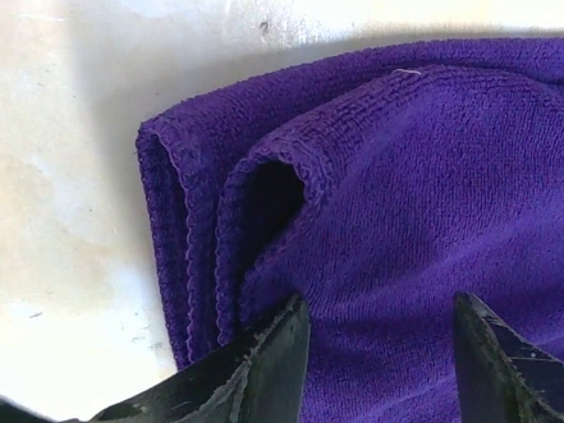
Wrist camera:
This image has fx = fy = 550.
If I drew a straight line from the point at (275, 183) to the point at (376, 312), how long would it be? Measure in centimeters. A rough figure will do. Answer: 5 centimeters.
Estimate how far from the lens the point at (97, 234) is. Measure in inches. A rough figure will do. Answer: 5 inches.
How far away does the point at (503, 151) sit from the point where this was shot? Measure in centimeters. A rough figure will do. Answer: 14 centimeters.
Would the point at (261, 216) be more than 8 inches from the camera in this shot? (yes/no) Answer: No.
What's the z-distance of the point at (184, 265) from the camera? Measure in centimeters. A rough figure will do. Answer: 13 centimeters.
